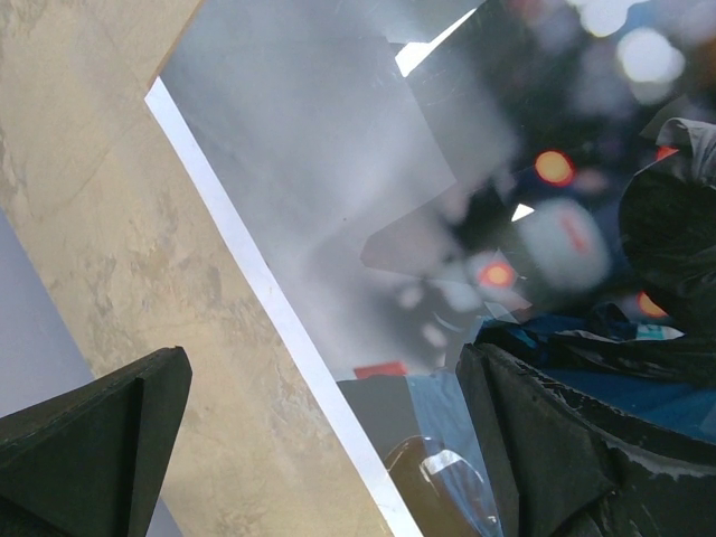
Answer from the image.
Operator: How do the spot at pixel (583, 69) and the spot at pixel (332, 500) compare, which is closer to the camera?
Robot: the spot at pixel (583, 69)
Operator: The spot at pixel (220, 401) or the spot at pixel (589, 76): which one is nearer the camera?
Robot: the spot at pixel (589, 76)
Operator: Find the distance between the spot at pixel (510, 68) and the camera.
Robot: approx. 12.0 cm
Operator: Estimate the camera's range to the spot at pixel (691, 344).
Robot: approx. 11.7 cm
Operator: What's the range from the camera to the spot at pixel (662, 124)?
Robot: approx. 10.6 cm
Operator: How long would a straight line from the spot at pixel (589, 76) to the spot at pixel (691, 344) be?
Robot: approx. 6.9 cm
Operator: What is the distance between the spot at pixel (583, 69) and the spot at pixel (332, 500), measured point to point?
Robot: approx. 21.0 cm
